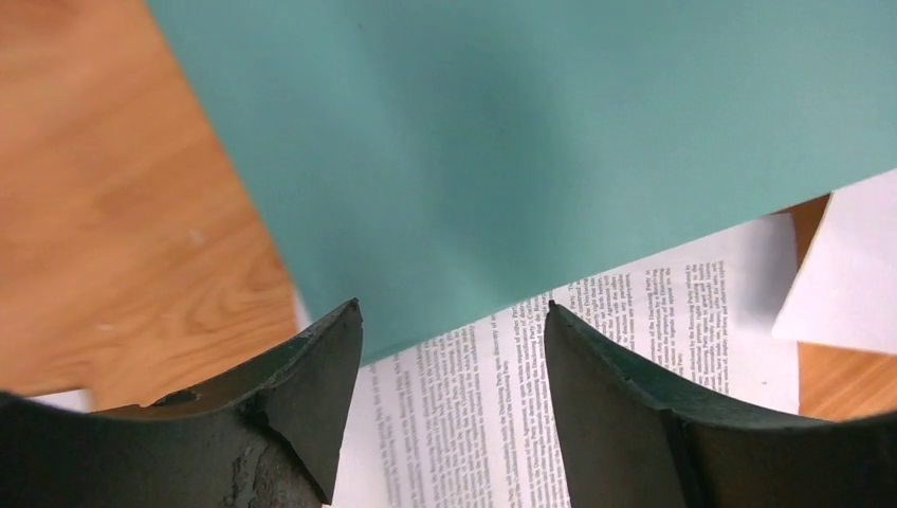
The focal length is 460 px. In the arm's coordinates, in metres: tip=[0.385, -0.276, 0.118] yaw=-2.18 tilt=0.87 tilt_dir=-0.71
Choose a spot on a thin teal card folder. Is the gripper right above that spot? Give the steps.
Thin teal card folder: pixel (483, 147)
Going straight down, the gripper lands at: (432, 286)
Error right in the picture: about 0.026 m
Error up in the picture: about 0.073 m
Picture right, in the arm's axes = (cos(yaw), sin(yaw)) = (cos(-2.18), sin(-2.18)) = (-0.572, -0.820)
Picture up, in the arm's axes = (-sin(yaw), cos(yaw)) = (0.820, -0.572)
Move = error right * picture right + error up * picture up = 0.026 * (-0.572, -0.820) + 0.073 * (0.820, -0.572) = (0.045, -0.063) m
Target = tip + move = (0.385, -0.276) + (0.045, -0.063) = (0.430, -0.339) m
Length of the move = sqrt(0.045^2 + (-0.063)^2) = 0.077 m
Lined up (within 0.02 m)? 0.077 >= 0.02, so no
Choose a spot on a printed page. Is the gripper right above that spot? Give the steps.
Printed page: pixel (450, 443)
Going straight down, the gripper lands at: (432, 286)
Error right in the picture: about 0.011 m
Error up in the picture: about -0.089 m
Picture right, in the arm's axes = (cos(yaw), sin(yaw)) = (cos(-2.18), sin(-2.18)) = (-0.572, -0.820)
Picture up, in the arm's axes = (-sin(yaw), cos(yaw)) = (0.820, -0.572)
Move = error right * picture right + error up * picture up = 0.011 * (-0.572, -0.820) + (-0.089) * (0.820, -0.572) = (-0.079, 0.042) m
Target = tip + move = (0.385, -0.276) + (-0.079, 0.042) = (0.306, -0.234) m
Length of the move = sqrt((-0.079)^2 + 0.042^2) = 0.089 m
Lined up (within 0.02 m)? 0.089 >= 0.02, so no
